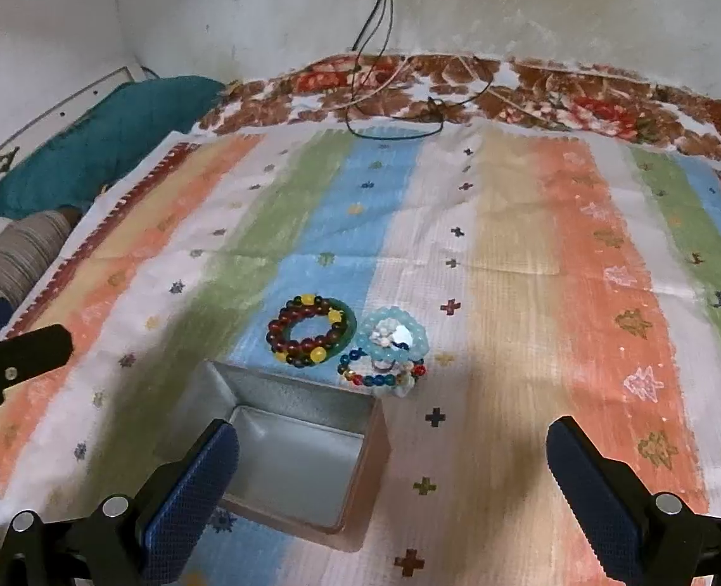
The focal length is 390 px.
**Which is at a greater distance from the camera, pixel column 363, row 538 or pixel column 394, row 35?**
Probably pixel column 394, row 35.

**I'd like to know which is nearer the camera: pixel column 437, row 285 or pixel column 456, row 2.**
The nearer one is pixel column 437, row 285.

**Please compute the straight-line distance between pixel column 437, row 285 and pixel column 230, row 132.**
Around 69.5 cm.

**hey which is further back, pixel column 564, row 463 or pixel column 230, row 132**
Pixel column 230, row 132.

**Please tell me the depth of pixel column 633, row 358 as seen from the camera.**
Looks like 28.7 cm.

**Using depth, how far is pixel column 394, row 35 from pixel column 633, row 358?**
Around 92.4 cm, point to point.

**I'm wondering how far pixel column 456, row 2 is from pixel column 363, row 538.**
Somewhere around 103.2 cm.

